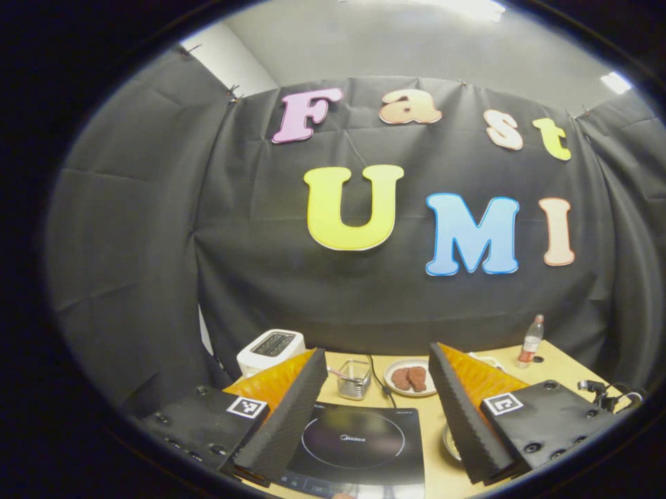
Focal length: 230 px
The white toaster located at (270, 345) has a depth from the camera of 588 mm.
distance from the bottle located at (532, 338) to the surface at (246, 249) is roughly 1123 mm
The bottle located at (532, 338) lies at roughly 450 mm from the camera.
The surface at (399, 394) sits 508 mm from the camera.
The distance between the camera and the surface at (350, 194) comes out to 780 mm.
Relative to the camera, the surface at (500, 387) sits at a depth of 63 mm.
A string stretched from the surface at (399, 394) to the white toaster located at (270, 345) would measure 424 mm.
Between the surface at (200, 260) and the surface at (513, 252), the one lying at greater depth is the surface at (200, 260).
